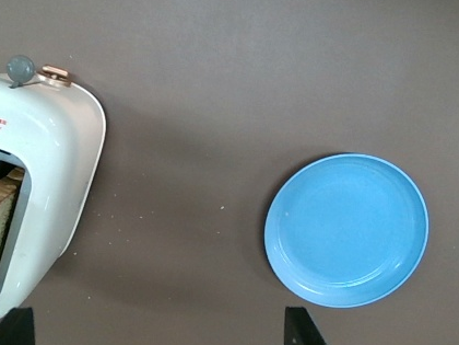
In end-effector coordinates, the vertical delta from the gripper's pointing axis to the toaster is 7 centimeters up.
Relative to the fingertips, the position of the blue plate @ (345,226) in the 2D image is higher.
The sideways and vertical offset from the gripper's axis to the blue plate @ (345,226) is 21 centimeters right and 6 centimeters down.
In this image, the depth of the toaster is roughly 35 centimeters.
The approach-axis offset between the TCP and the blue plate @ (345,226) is 37 centimeters.
